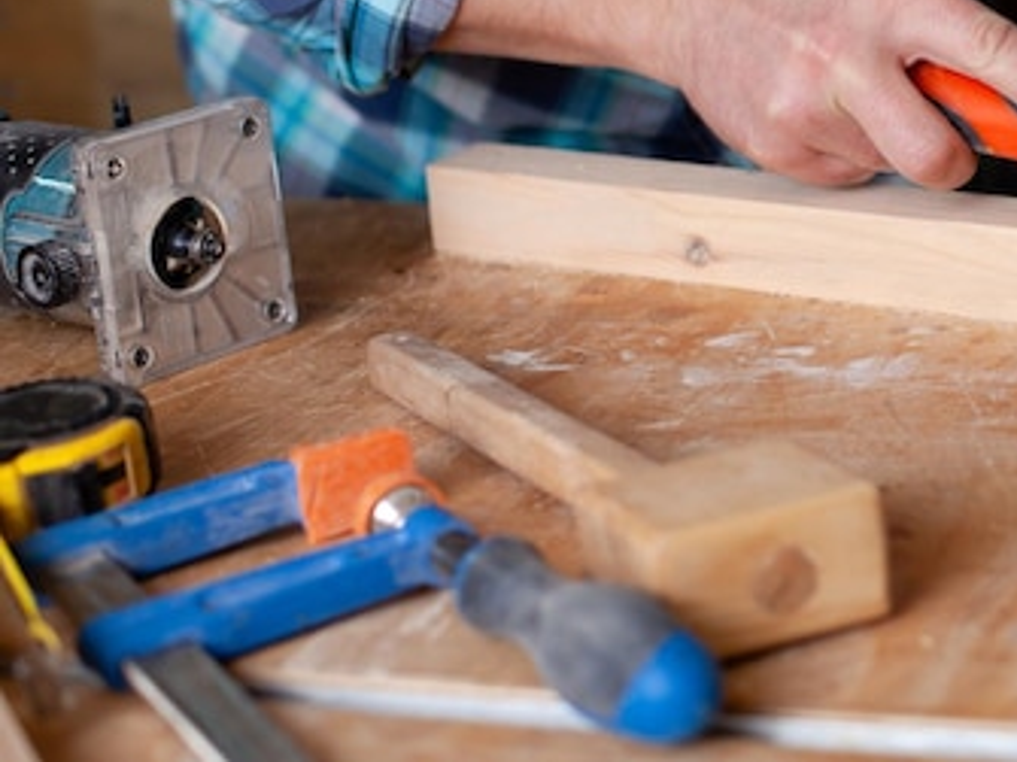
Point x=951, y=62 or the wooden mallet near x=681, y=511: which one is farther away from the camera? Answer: point x=951, y=62
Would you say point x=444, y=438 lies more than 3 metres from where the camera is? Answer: No
